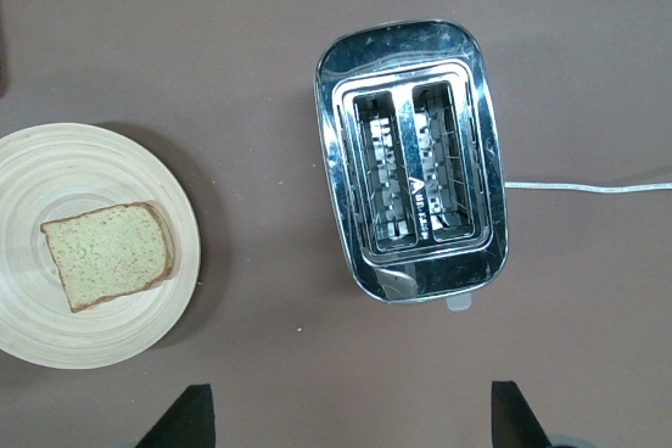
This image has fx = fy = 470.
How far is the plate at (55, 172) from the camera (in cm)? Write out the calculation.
Physical size ≈ 30.7 cm
Opposite edges: (95, 127), (95, 367)
Size in pixels = 367 − 127 = 240 px
Distance = focal length × physical size ÷ size in pixels = 470 × 30.7 ÷ 240 = 60.1 cm
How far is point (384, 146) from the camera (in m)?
0.523
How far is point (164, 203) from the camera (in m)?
0.578
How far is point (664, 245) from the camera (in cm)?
61.2
